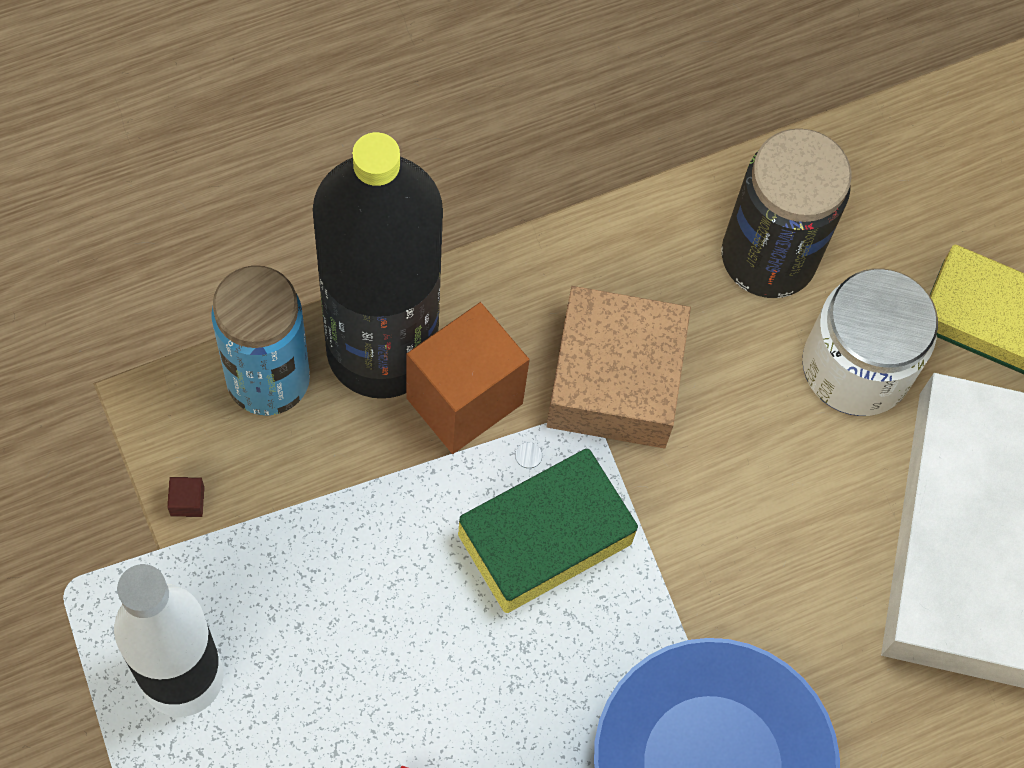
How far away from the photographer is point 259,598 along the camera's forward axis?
1.42 m

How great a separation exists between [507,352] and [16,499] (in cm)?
91.6

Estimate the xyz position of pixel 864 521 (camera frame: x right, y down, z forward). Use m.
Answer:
(0.272, 0.106, 1.471)

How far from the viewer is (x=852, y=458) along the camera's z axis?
1.49 metres

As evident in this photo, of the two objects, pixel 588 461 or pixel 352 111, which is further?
pixel 352 111

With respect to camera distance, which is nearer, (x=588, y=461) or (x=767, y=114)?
(x=588, y=461)

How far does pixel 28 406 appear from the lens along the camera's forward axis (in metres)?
2.17

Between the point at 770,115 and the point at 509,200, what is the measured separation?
1.140ft

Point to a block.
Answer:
(466, 377)

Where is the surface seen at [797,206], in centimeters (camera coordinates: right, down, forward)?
(21.0, -13.1, 140.6)

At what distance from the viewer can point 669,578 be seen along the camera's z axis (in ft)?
4.74

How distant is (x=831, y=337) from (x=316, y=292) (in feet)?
3.07

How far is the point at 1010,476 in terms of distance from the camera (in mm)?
1442

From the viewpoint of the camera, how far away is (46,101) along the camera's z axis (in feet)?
7.61

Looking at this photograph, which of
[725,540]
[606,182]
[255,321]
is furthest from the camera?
[606,182]

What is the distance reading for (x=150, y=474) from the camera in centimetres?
145.6

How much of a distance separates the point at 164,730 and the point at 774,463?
504 mm

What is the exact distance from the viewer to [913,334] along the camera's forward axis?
4.676 ft
